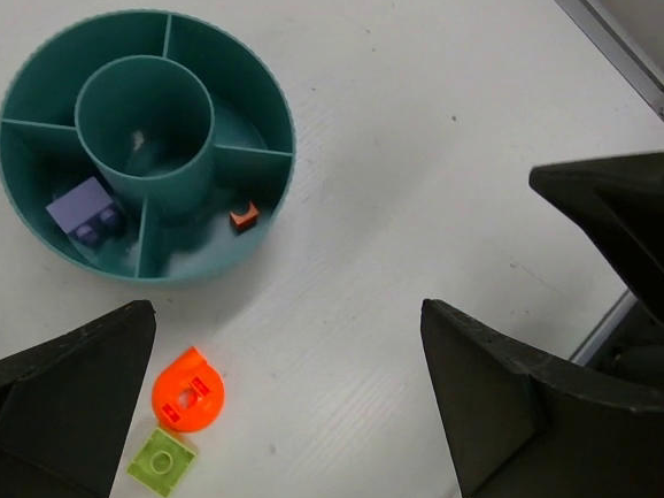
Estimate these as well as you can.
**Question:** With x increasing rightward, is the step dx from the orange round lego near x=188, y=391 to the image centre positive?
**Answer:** yes

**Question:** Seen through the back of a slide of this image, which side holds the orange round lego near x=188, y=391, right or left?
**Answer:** right

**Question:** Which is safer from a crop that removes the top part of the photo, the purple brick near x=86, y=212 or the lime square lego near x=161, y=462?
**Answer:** the lime square lego

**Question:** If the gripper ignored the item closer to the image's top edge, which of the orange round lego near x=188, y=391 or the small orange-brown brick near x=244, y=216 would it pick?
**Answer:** the orange round lego

